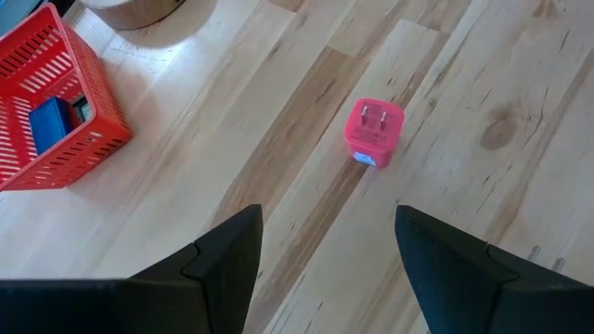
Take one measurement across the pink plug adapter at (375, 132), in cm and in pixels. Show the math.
Actual size ≈ 3.5 cm
Edges: (345, 123), (399, 139)
Size in the image = √((399 - 345)² + (139 - 123)²) = 56 px
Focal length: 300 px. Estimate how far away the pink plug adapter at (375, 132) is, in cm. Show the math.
Distance from the camera = focal length · actual size / size in the image = 300 · 3.5 / 56 = 18.8 cm
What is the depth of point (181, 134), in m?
0.28
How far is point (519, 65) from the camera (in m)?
0.22
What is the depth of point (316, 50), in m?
0.26
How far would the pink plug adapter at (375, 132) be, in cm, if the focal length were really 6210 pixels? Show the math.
Distance from the camera = focal length · actual size / size in the image = 6210 · 3.5 / 56 = 388.1 cm
